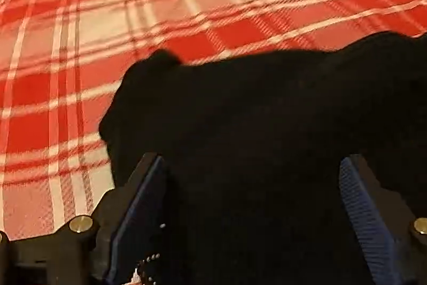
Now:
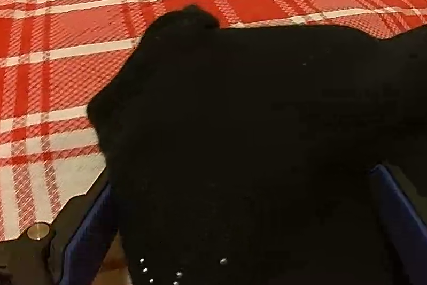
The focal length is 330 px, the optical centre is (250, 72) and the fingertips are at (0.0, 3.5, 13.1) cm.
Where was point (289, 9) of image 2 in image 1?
[269, 31]
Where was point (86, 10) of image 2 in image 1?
[106, 58]
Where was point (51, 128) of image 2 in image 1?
[85, 148]
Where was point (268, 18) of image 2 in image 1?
[250, 42]
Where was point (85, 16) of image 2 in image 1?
[105, 62]
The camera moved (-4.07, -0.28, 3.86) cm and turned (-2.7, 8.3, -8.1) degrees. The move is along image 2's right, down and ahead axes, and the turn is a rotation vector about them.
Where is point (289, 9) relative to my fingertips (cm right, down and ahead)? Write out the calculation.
In image 1: (269, 31)
Lens distortion: small
Without the rotation = (269, 31) rotated by (2.7, -8.3, 8.1) degrees = (228, 15)
Shift in x = 228 - 289 = -61 px
Pixels from centre = 228 - 250 = -22 px
Depth = (focal length * move right - pixels from centre * move ahead) / shift = (330 * (-4.07) - (-22) * 3.86) / (-61) = (-1343.1 - (-84.92)) / (-61) = -1258.18 / (-61) = 20.6 cm
Right of the camera = (x - centre x) * depth / focal length = (289 - 250) * 20.6 / 330 = 2.4 cm
Down from the camera = (y - centre y) * depth / focal length = (9 - 72) * 20.6 / 330 = -3.9 cm
Offset = (right, down, depth) - fingertips = (2.4, -3.9, 20.6) - (0.0, 3.5, 13.1) = (2.4, -7.4, 7.5) cm
Between the fingers? no
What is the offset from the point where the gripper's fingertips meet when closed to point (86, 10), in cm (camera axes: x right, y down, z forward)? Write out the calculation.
In image 1: (106, 58)
Lens distortion: too large to triangulate
Estimated depth: about 17.2 cm
Right of the camera: about -9.5 cm
Down from the camera: about -3.6 cm
Offset = (right, down, depth) - fingertips = (-9.5, -3.6, 17.2) - (0.0, 3.5, 13.1) = (-9.5, -7.1, 4.1) cm
Between the fingers? no
